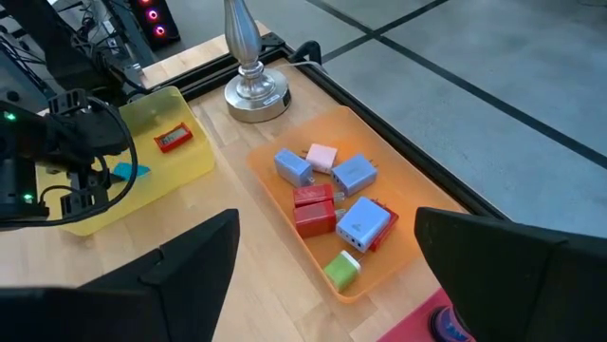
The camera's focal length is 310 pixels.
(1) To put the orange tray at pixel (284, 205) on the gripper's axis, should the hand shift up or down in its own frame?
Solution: Go down.
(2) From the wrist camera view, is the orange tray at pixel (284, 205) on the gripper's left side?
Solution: yes
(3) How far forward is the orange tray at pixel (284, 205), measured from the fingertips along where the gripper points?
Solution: 33.1 cm more.
